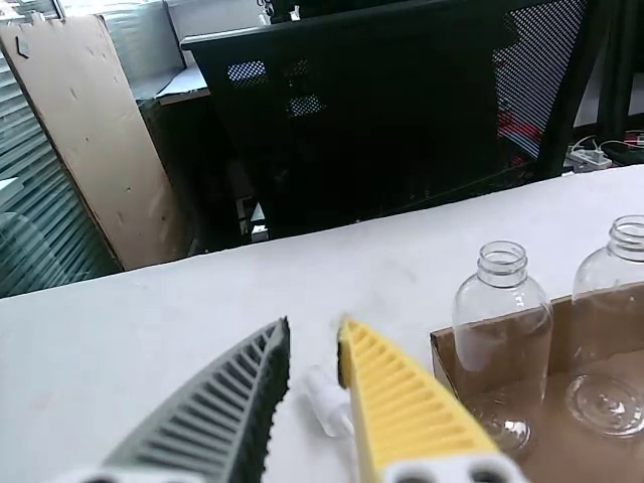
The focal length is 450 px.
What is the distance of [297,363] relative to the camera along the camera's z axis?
0.318 meters

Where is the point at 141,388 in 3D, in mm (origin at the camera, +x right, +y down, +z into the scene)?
(-129, 104, 325)

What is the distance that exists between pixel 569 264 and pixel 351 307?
16.9 centimetres

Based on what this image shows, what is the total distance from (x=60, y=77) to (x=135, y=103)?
0.357 m

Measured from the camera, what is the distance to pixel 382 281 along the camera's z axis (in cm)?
37.8

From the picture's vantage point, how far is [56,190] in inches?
41.43

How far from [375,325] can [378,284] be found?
50 millimetres

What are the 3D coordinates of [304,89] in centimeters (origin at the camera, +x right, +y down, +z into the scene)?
(-2.1, -17.9, 52.8)

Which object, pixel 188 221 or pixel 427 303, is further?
pixel 188 221

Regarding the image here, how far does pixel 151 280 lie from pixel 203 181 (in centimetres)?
149.1

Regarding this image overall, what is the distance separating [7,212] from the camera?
37.08 inches

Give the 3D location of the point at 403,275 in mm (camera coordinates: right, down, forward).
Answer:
(67, 27, 380)

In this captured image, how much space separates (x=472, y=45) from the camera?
0.505 meters

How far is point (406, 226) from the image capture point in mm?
444

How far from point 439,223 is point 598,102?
1.919 meters

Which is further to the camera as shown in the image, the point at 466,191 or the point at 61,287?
the point at 466,191

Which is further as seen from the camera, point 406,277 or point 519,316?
point 406,277

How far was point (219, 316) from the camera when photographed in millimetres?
381

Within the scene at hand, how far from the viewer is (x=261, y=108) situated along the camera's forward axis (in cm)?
55.4

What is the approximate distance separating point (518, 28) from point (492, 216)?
22.9 cm

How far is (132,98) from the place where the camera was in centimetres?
135.5

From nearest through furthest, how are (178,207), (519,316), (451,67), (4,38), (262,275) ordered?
(519,316), (262,275), (451,67), (4,38), (178,207)

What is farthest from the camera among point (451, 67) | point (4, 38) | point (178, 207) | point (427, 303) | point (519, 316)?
point (178, 207)
